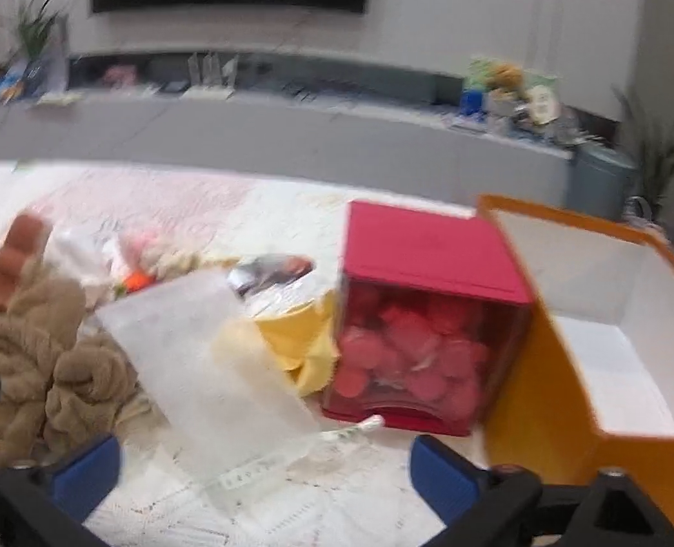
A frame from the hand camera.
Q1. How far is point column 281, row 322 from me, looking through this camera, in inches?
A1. 12.1in

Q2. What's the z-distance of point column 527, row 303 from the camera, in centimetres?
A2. 26.7cm

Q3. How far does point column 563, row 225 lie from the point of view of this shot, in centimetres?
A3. 42.8cm

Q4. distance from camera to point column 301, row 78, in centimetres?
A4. 193.1cm

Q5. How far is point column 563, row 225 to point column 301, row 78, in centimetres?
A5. 173.0cm

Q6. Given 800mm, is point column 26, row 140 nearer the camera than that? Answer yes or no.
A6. no

